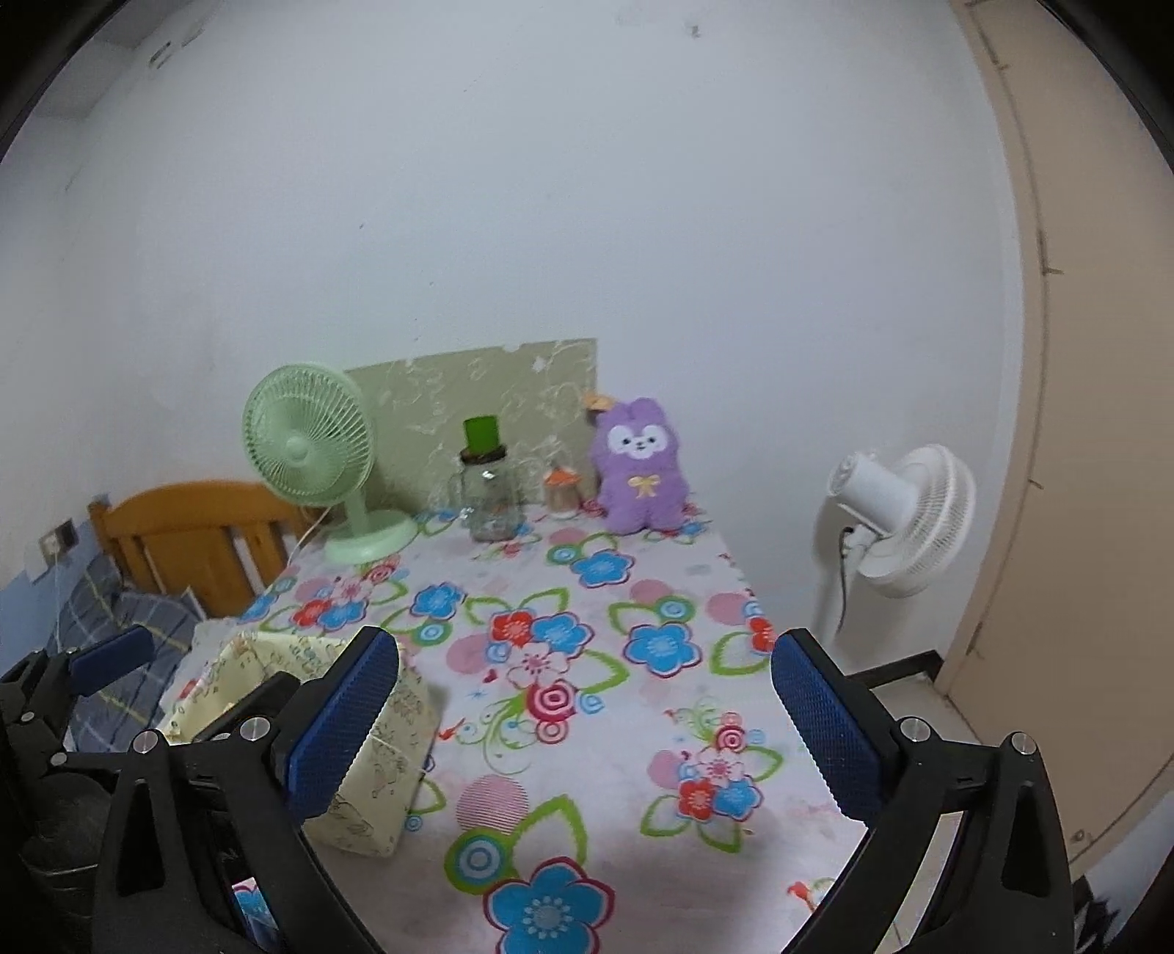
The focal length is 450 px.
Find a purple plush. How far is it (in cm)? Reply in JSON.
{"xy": [633, 452], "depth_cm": 68.2}
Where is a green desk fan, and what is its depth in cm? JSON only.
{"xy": [307, 425], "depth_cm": 52.2}
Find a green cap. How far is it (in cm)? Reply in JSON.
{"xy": [483, 435], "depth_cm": 64.3}
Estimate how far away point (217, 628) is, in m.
0.622
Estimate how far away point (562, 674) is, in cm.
42.6
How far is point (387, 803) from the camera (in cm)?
24.5
